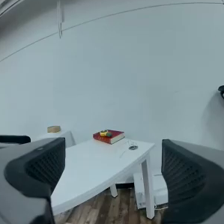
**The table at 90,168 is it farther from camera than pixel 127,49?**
No

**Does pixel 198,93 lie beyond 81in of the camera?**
No

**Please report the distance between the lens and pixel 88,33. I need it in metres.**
Roughly 1.182m.

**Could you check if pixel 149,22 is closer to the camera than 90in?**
Yes

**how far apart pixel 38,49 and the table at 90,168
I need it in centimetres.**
I'd say 169.3cm.

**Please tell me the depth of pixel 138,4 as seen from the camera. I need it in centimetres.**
Roughly 101.6cm from the viewpoint.

